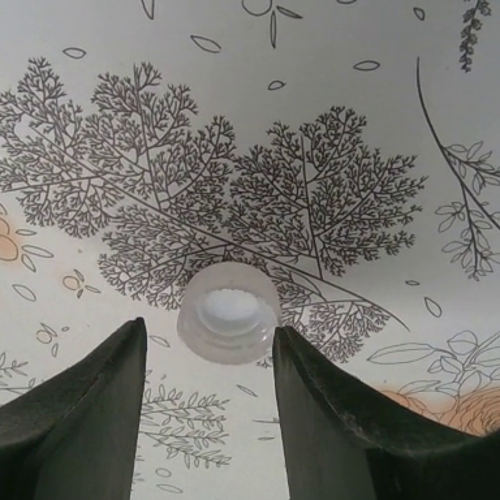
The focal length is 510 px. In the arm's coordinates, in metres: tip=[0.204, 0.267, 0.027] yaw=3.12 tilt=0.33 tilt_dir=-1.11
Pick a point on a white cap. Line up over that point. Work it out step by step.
White cap: at (231, 309)
Spot straight below the gripper: (212, 320)
Error right in the image ~ 0.006 m
Error up in the image ~ 0.003 m
Image right, in the arm's axes = (cos(yaw), sin(yaw)) = (cos(3.12), sin(3.12)) = (-1.000, 0.022)
Image up, in the arm's axes = (-sin(yaw), cos(yaw)) = (-0.022, -1.000)
Move = error right * image right + error up * image up = 0.006 * (-1.000, 0.022) + 0.003 * (-0.022, -1.000) = (-0.006, -0.003) m
Goal = tip + move = (0.204, 0.267) + (-0.006, -0.003) = (0.198, 0.264) m
Distance to move = sqrt((-0.006)**2 + (-0.003)**2) = 0.007 m
Lined up to begin with (within 0.02 m)? 0.007 < 0.02, so yes
